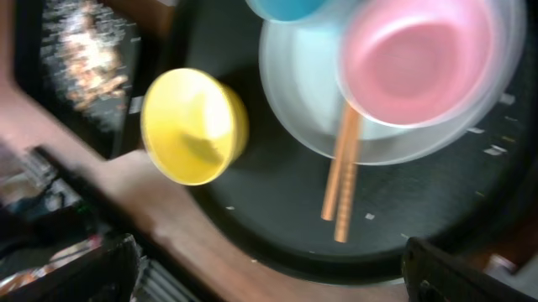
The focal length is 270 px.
- The light-blue cup at [305, 13] on the left side of the tool? Return a boolean.
- False
- My fingers vs the pink cup at [419, 50]: how far apart, left to right (millimeters)? No need to be exact. Don't use digits.
- Right: one hundred twenty millimetres
- Tell me whether the jaws would still fall short of the light-blue cup at [305, 13] once pushed 250 millimetres along their axis. Return a boolean.
- False
- Along the approach direction, how far is the pink cup at [419, 50] past the fingertips (millimeters)? No need to be exact. Don't use digits.
- One hundred fifty-eight millimetres
- How much up or down, in end-effector terms, separates the jaws' aim from the light-blue cup at [305, 13] (millimeters)? No need to be exact. Don't use digits.
- Up: seventy-nine millimetres
- On the wrist camera, does the arm need to shift up or down to be pointed dead at the pink cup at [419, 50]?
- Up
